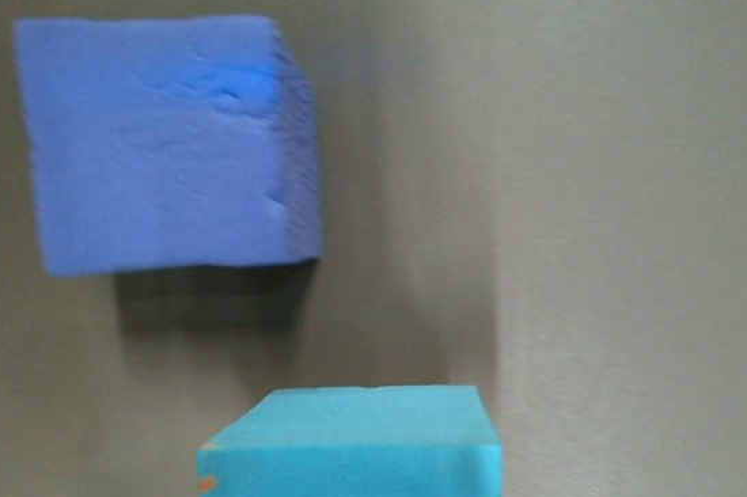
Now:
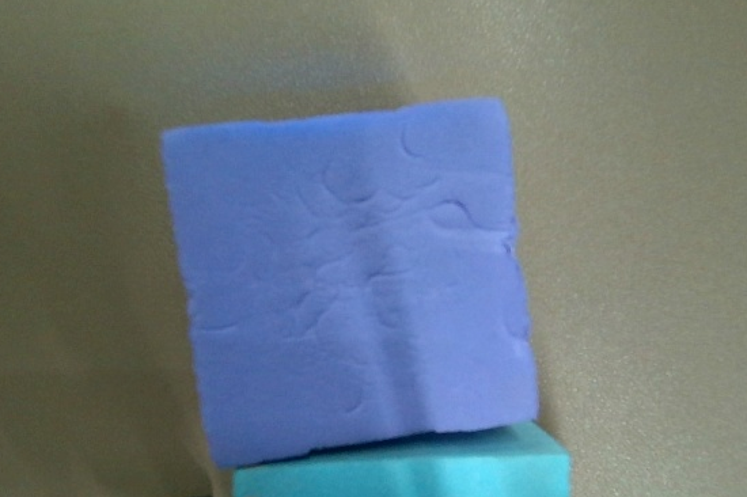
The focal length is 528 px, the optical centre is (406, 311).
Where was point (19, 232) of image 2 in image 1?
out of view
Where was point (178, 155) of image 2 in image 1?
[29, 36]
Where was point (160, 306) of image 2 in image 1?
hidden
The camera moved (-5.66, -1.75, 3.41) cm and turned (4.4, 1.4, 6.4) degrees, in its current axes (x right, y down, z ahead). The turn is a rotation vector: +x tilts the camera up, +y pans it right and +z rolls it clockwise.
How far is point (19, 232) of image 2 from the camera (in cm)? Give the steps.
Match in image 1: out of view, so can't triangulate
Depth ≈ 15.3 cm
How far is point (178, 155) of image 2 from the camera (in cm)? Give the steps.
Match in image 1: (29, 36)
Lens distortion: small
Without the rotation = (29, 36) rotated by (-4.4, -1.4, -6.4) degrees = (-4, 124)
Shift in x = -4 - 178 = -182 px
Pixels from centre = -4 - 406 = -410 px
Depth = (focal length · move right - pixels from centre · move ahead) / shift = (528 · (-5.66) - (-410) · 3.41) / (-182) = (-2988.48 - (-1398.1)) / (-182) = -1590.38 / (-182) = 8.7 cm
